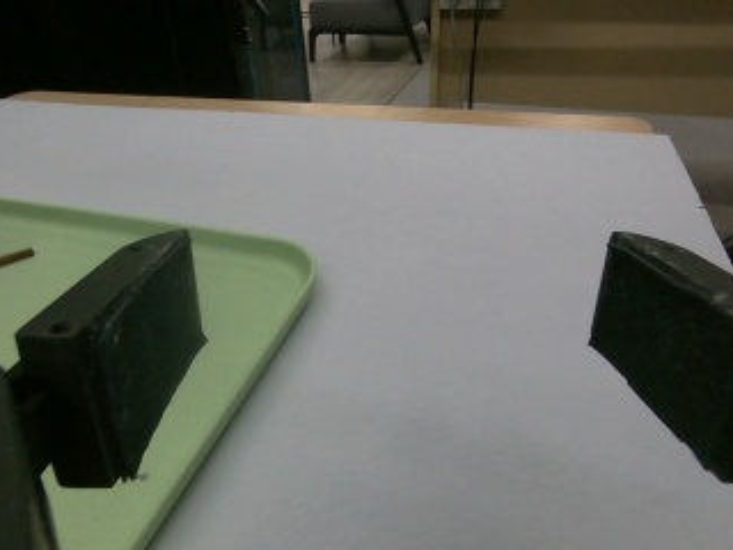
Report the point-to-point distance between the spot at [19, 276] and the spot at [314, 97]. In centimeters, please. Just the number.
252.8
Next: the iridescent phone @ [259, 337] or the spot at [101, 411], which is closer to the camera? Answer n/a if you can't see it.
n/a
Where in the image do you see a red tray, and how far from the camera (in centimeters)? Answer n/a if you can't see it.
n/a
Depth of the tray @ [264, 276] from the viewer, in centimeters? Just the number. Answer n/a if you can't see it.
26.6
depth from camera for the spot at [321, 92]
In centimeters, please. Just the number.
269.4
